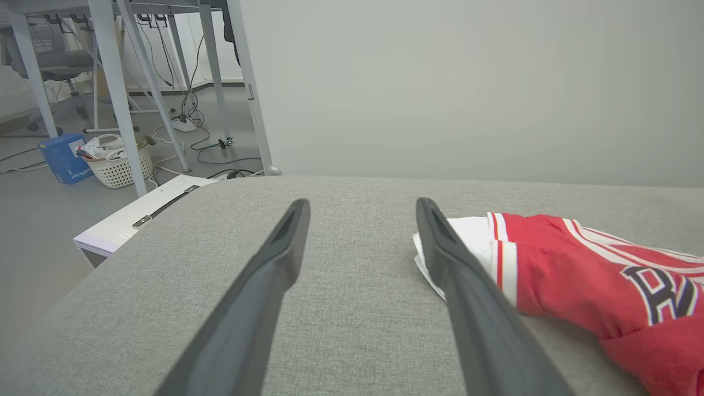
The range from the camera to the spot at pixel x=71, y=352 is 20 centimeters.
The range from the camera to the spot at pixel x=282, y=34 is 54 centimeters.
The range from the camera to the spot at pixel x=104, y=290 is 26 centimeters.
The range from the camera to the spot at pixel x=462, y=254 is 8 centimeters.
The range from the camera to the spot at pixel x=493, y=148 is 59 centimeters.
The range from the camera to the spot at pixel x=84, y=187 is 116 centimeters.
